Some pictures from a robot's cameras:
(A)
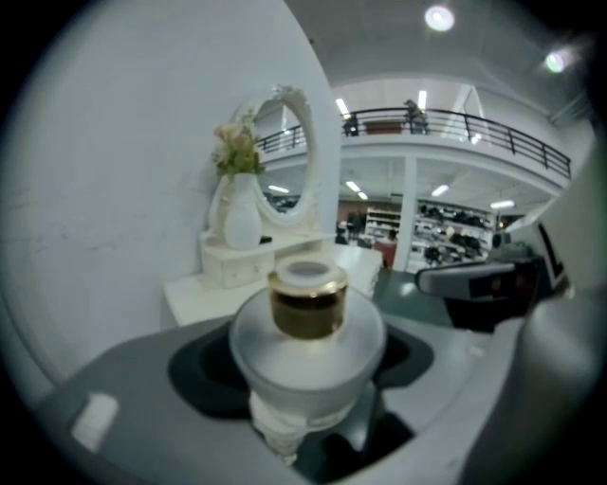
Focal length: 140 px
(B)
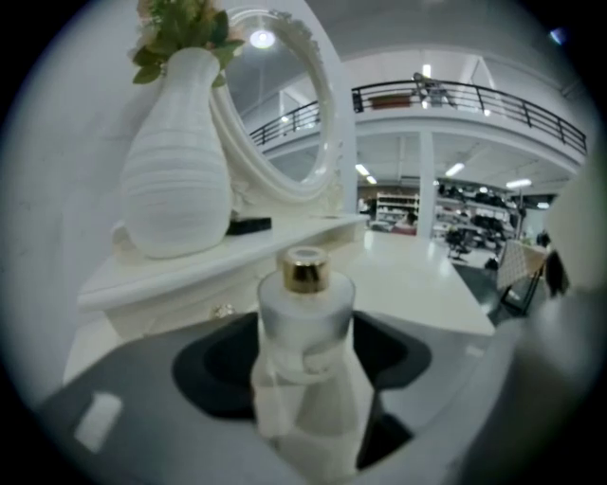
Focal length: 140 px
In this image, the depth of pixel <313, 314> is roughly 0.2 ft.
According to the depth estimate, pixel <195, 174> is 0.3 ft from the camera.
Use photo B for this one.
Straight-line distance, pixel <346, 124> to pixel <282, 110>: 9.7 ft.
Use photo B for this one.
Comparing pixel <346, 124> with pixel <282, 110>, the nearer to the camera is pixel <346, 124>.
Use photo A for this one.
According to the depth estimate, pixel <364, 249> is 2.9 ft from the camera.
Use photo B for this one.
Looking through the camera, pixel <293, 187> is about 1.1 ft away.
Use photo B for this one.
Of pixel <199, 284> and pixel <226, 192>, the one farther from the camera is pixel <226, 192>.
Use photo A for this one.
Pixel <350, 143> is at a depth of 9.3 ft.
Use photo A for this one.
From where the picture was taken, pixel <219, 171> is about 1.0 ft away.
